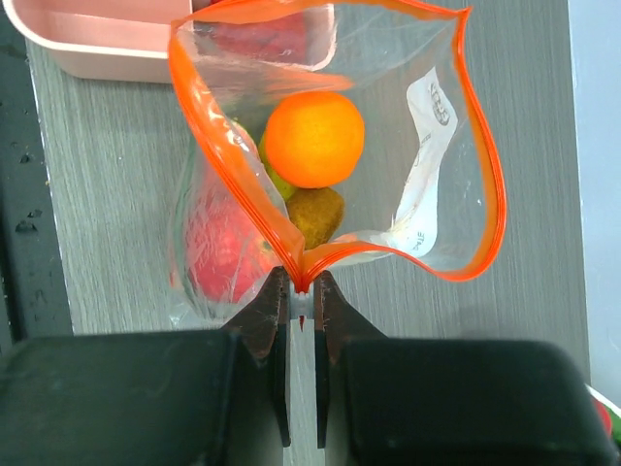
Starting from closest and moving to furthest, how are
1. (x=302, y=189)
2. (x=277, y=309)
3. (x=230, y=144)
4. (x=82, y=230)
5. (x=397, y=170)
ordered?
(x=277, y=309), (x=230, y=144), (x=302, y=189), (x=82, y=230), (x=397, y=170)

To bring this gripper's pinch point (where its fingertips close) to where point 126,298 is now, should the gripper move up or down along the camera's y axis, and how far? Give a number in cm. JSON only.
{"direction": "down", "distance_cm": 4.2}

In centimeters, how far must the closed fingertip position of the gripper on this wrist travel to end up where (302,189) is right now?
16.5

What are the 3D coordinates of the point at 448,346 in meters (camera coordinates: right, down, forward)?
(0.012, 0.010, 0.034)

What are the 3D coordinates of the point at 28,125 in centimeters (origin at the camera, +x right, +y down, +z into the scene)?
(-24.5, -9.3, 32.5)

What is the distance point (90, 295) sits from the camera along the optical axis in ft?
1.100

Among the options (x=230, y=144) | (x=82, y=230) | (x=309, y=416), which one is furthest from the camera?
(x=309, y=416)

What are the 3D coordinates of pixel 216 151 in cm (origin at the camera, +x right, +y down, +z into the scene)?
(-3.3, -2.8, 13.3)

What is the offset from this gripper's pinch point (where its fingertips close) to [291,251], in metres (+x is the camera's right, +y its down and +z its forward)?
(-0.004, -0.011, -0.018)

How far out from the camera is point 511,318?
0.546 metres

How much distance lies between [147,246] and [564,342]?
622 millimetres

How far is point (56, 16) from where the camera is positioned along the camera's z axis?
31.6 cm

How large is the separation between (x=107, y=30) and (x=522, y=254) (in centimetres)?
57.6

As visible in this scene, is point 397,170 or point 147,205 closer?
point 147,205

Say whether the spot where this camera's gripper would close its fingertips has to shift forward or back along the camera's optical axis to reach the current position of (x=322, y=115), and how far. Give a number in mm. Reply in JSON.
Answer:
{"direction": "forward", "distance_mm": 111}

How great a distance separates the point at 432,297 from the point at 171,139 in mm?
359

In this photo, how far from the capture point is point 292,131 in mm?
262

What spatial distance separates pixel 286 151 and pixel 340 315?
0.190 metres

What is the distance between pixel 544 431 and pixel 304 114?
0.252 metres

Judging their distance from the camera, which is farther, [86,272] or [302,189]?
[86,272]

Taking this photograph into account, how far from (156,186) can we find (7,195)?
11.9 cm

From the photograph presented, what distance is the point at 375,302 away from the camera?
452 millimetres

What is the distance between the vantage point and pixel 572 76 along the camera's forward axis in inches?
23.20

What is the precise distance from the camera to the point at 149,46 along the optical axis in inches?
13.43

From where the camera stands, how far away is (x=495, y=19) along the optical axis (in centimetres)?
52.3

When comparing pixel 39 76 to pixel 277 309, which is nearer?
pixel 277 309

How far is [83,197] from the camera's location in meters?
0.332
